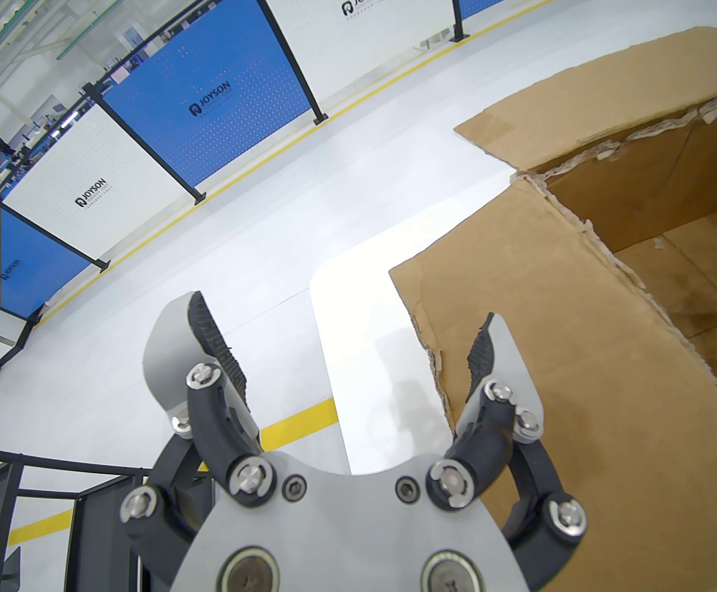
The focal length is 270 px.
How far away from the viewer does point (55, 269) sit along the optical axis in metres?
2.732

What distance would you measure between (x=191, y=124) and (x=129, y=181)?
807 mm

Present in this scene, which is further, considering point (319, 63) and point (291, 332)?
point (319, 63)

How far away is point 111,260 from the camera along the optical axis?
2712 millimetres

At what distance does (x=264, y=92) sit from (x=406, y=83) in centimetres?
118.8

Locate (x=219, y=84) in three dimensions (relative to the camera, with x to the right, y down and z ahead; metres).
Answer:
(-1.027, -1.739, 2.044)

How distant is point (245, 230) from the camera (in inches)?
75.64

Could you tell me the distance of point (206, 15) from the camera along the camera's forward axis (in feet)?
5.633

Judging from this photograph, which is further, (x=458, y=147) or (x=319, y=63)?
(x=319, y=63)

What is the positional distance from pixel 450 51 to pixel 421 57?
26.9 centimetres

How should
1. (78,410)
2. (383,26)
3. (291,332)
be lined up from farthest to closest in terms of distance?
(383,26) > (78,410) > (291,332)

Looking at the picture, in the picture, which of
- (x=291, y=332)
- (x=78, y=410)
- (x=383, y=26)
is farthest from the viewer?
(x=383, y=26)

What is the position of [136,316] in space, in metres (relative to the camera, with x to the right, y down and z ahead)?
(-1.545, 0.102, 1.904)

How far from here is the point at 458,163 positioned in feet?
4.619

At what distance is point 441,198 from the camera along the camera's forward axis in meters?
1.321

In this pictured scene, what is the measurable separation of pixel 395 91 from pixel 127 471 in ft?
9.327

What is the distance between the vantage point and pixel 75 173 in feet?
7.140

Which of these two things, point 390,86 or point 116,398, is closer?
point 116,398

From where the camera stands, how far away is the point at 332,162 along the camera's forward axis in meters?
1.927

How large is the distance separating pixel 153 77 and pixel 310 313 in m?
2.276

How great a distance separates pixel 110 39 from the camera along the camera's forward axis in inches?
142.21

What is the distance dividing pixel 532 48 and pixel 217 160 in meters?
2.692

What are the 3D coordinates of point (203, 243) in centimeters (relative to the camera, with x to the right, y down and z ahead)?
(-113.9, -46.1, 207.8)
